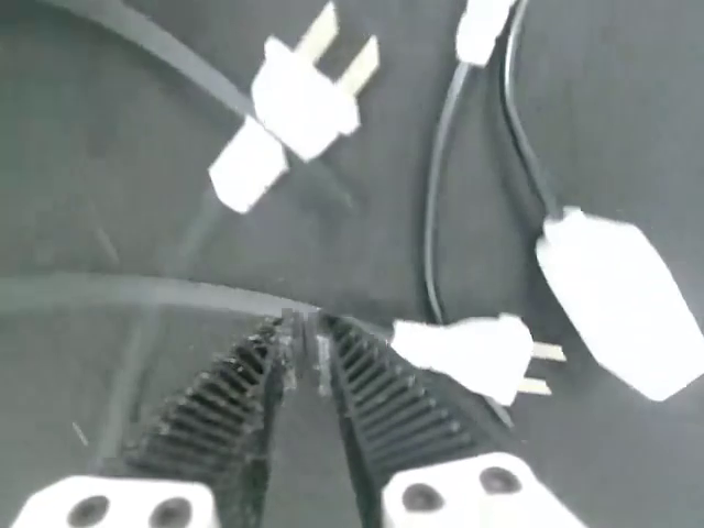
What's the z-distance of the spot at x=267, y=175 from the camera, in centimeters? 13
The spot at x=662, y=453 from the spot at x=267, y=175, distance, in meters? 0.18
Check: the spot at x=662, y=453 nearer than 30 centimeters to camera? yes
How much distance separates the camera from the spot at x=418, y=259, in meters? 0.15
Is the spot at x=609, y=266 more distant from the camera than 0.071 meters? yes
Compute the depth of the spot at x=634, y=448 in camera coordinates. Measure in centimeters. 18
